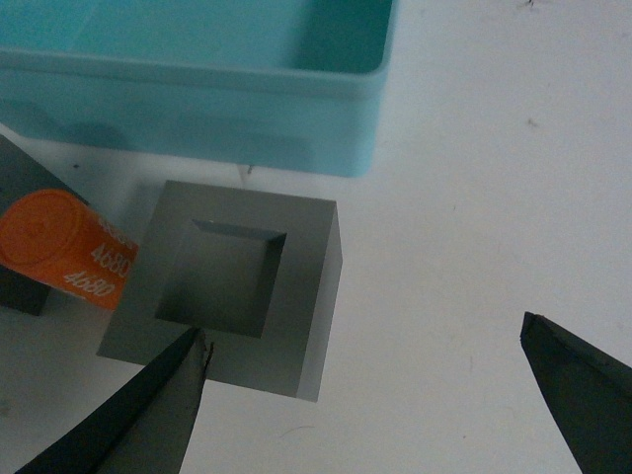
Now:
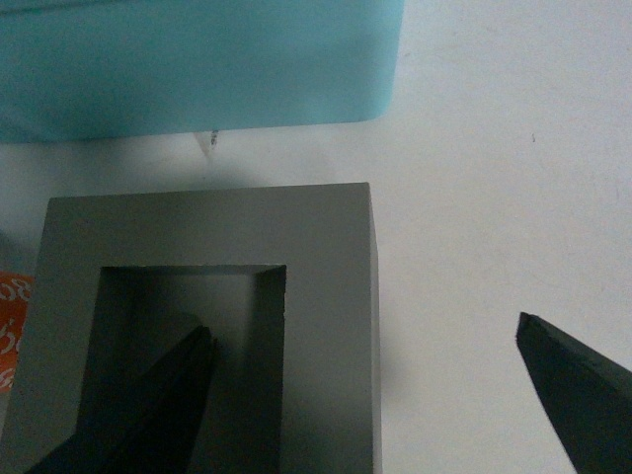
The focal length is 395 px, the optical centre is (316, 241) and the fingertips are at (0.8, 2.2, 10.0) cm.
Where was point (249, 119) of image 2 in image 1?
[275, 163]
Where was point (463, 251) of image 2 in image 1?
[397, 268]
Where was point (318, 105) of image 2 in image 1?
[320, 162]
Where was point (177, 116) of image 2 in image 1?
[230, 152]
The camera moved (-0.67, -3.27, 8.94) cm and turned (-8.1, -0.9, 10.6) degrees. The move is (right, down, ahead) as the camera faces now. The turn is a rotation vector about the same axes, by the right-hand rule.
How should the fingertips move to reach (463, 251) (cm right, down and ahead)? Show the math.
Match in image 1: (397, 268)
Lens distortion: small
Without the rotation = (397, 268) rotated by (8.1, 0.9, -10.6) degrees = (402, 196)
Shift in x = 402 - 463 = -61 px
Pixels from centre = 402 - 316 = 86 px
Depth = (focal length * move right - pixels from centre * move ahead) / shift = (395 * (-0.67) - 86 * 8.94) / (-61) = (-264.65 - 768.84) / (-61) = -1033.49 / (-61) = 16.9 cm
Right of the camera = (x - centre x) * depth / focal length = (463 - 316) * 16.9 / 395 = 6.3 cm
Down from the camera = (y - centre y) * depth / focal length = (251 - 241) * 16.9 / 395 = 0.4 cm
From the fingertips = (right, down, depth) - fingertips = (6.3, 0.4, 16.9) - (0.8, 2.2, 10.0) = (5.5, -1.8, 6.9) cm
If I closed now, would that point be between the fingertips? no
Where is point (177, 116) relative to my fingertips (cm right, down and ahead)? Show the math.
Match in image 1: (230, 152)
Lens distortion: small
Without the rotation = (230, 152) rotated by (8.1, 0.9, -10.6) degrees = (212, 110)
Shift in x = 212 - 177 = 35 px
Pixels from centre = 212 - 316 = -104 px
Depth = (focal length * move right - pixels from centre * move ahead) / shift = (395 * (-0.67) - (-104) * 8.94) / 35 = (-264.65 - (-929.76)) / 35 = 665.11 / 35 = 19.0 cm
Right of the camera = (x - centre x) * depth / focal length = (177 - 316) * 19.0 / 395 = -6.7 cm
Down from the camera = (y - centre y) * depth / focal length = (116 - 241) * 19.0 / 395 = -6.0 cm
From the fingertips = (right, down, depth) - fingertips = (-6.7, -6.0, 19.0) - (0.8, 2.2, 10.0) = (-7.5, -8.2, 9.0) cm
If I closed now, would that point be between the fingertips? no
